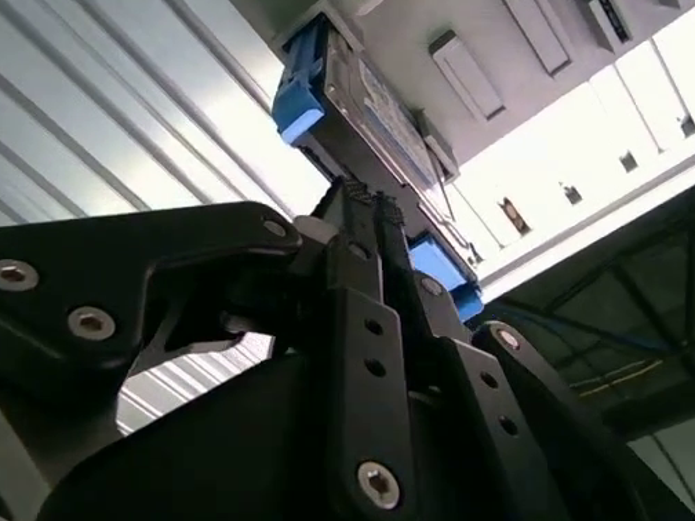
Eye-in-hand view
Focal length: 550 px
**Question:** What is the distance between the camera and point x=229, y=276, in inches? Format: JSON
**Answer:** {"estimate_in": 4.1}

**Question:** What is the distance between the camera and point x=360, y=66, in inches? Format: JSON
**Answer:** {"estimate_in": 10.5}

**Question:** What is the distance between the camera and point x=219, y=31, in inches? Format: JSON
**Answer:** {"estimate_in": 12.5}

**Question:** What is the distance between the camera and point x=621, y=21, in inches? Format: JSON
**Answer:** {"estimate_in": 11.3}

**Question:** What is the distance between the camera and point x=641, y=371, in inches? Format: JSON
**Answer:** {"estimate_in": 61.2}

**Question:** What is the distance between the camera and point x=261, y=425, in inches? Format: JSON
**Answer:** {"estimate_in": 2.9}

